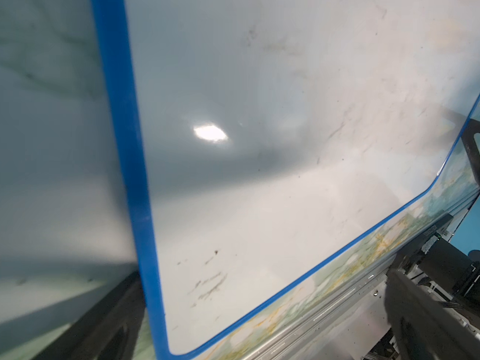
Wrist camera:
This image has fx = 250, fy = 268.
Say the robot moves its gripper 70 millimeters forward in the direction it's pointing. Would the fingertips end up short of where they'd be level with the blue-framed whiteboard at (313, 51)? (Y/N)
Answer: N
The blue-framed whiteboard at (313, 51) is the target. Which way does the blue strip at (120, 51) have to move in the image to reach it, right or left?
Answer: right
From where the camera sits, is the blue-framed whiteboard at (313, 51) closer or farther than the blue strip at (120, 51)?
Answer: farther
